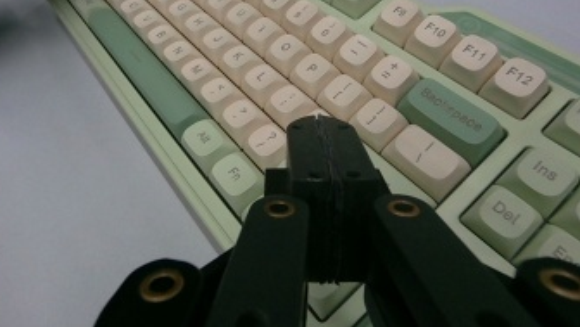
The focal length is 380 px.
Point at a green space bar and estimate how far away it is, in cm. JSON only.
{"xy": [173, 104], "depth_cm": 17.4}
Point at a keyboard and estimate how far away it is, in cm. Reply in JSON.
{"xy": [256, 37], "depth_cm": 18.6}
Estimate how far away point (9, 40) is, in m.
0.275
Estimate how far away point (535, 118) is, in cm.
13.8
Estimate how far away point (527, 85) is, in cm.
13.6
